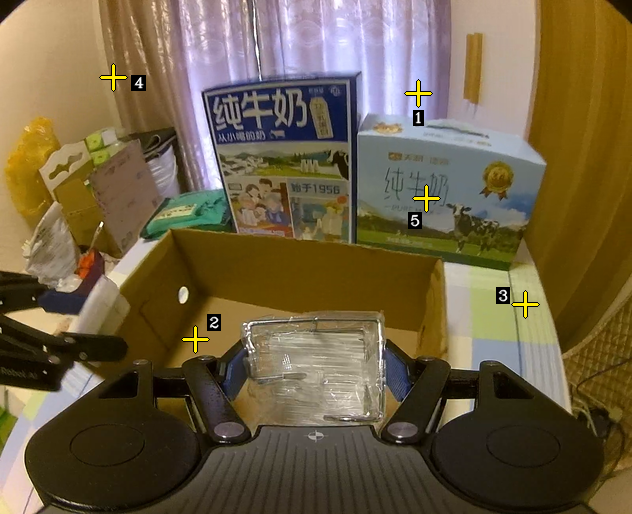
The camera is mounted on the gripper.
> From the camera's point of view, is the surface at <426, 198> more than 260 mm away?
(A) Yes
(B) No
(A) Yes
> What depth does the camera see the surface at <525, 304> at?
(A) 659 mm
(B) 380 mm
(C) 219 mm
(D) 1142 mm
(B) 380 mm
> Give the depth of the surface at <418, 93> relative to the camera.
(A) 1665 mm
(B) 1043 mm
(B) 1043 mm
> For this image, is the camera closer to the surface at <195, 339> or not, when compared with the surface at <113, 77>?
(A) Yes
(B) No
(A) Yes
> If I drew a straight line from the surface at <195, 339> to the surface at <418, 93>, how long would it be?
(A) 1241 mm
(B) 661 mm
(A) 1241 mm
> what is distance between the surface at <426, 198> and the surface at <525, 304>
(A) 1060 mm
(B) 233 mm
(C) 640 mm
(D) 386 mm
(B) 233 mm
